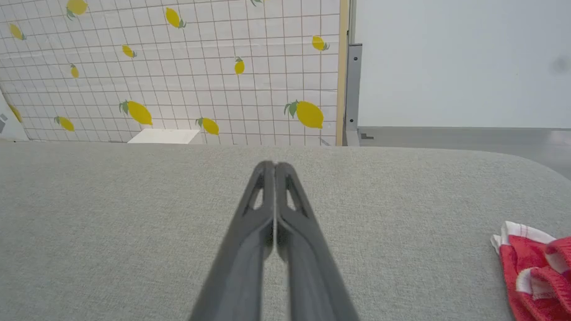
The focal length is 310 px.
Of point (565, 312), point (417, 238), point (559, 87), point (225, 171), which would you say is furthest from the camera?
point (559, 87)

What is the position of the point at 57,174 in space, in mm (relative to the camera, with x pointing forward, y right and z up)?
(391, -308, -20)

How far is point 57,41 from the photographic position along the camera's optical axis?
84.5cm

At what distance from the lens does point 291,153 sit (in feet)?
1.341

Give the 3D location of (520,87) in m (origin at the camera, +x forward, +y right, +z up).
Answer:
(0.894, 0.669, 0.210)

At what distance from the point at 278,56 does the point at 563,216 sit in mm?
635

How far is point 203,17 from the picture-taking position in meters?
0.753

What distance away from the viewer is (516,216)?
0.307 meters

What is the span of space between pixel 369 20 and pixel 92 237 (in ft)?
2.792

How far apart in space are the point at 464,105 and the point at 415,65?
198 millimetres

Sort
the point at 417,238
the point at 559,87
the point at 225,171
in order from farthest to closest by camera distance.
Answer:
the point at 559,87 > the point at 225,171 > the point at 417,238

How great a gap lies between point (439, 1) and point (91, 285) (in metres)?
0.957

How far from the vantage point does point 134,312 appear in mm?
222

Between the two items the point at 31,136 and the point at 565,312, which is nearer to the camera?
the point at 565,312

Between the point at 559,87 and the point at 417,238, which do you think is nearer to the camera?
the point at 417,238

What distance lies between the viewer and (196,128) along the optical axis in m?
0.938

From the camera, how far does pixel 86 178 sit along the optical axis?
37.8cm

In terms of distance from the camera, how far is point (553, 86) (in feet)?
2.884

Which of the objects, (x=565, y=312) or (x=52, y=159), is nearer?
(x=565, y=312)

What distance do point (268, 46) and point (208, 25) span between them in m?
0.167

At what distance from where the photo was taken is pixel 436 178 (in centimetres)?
36.1

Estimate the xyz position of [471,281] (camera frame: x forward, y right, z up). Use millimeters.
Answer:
(248, 142, -92)

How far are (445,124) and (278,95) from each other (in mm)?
545
